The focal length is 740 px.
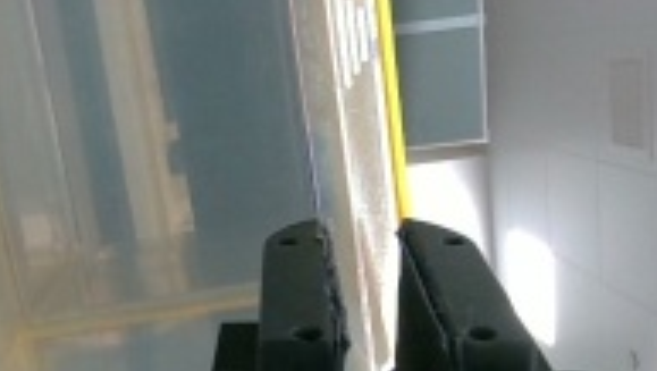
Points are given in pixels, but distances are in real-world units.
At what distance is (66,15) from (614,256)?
8.930ft

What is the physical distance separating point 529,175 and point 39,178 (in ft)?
9.801

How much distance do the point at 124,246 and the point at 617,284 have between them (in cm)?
273.9

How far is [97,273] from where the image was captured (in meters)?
0.187

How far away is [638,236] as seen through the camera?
253.2 centimetres

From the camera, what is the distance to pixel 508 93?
118.24 inches

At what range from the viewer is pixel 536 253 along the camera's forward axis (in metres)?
3.129

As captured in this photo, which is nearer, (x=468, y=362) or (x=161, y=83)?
(x=468, y=362)

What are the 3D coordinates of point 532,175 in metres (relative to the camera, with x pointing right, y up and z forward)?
(0.815, 0.036, 3.006)

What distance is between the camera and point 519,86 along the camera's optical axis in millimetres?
2935

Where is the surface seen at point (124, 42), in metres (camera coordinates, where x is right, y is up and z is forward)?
(-0.050, 0.035, 0.183)

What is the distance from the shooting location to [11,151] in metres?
0.182

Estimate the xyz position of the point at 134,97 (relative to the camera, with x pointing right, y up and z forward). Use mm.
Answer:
(-48, 22, 184)

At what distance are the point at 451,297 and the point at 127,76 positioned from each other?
122 mm

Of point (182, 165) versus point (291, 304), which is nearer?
point (291, 304)

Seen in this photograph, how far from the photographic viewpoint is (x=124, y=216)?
0.613 ft

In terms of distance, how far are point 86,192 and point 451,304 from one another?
0.125 m

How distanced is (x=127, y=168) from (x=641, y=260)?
8.587ft

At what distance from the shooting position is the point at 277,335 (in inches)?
3.22

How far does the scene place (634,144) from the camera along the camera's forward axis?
8.074ft
